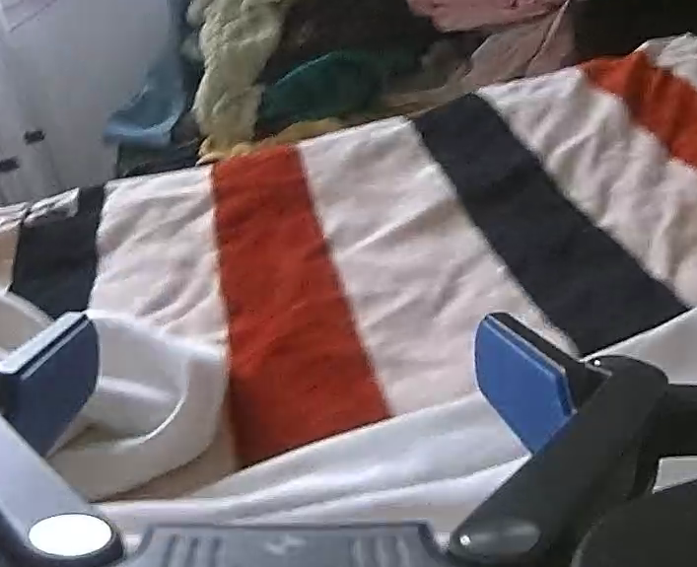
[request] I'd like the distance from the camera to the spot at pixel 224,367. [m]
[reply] 0.43 m
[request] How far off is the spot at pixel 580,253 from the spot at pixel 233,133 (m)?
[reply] 1.01 m
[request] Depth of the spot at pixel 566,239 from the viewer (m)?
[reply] 0.54 m
